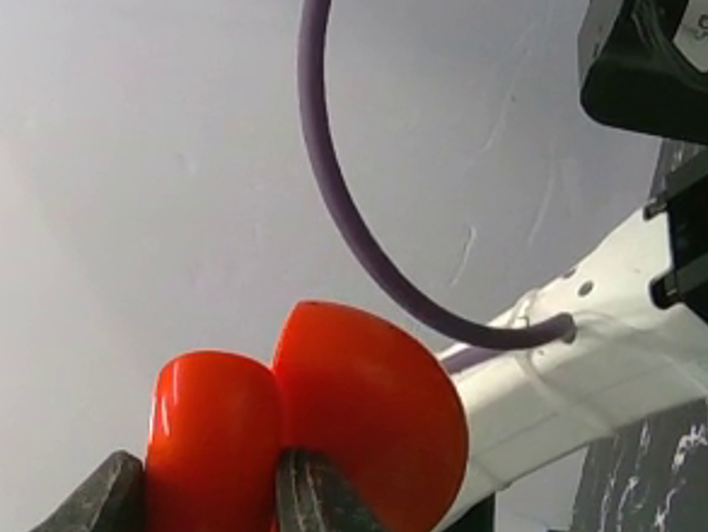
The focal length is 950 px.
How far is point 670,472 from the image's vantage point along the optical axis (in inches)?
25.41

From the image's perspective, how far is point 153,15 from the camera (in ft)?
2.88

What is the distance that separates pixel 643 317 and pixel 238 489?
237mm

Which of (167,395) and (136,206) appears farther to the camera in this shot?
(136,206)

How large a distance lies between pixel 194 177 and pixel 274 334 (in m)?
0.17

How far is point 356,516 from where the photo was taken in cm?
10.8

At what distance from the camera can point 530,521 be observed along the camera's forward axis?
0.96m

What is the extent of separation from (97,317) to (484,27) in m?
0.46

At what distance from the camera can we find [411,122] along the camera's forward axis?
87.9 centimetres

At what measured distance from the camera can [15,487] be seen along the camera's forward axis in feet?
3.26

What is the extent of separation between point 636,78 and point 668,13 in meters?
0.02

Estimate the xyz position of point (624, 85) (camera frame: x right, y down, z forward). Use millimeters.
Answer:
(77, -51, 287)

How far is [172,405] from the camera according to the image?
0.13m

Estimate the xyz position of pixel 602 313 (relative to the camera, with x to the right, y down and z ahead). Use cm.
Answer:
(8.8, 1.8, 34.9)

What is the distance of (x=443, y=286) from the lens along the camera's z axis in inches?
35.73

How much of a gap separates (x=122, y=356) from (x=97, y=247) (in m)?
0.11

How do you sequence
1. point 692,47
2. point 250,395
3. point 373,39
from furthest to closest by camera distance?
1. point 373,39
2. point 692,47
3. point 250,395

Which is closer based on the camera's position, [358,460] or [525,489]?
[358,460]

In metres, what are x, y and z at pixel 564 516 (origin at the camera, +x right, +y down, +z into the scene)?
(0.207, 0.248, 0.942)

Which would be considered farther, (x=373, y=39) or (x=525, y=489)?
(x=525, y=489)

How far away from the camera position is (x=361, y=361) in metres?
0.14

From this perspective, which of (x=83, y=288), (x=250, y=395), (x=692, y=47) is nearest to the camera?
(x=250, y=395)

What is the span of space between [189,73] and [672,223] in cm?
62.7
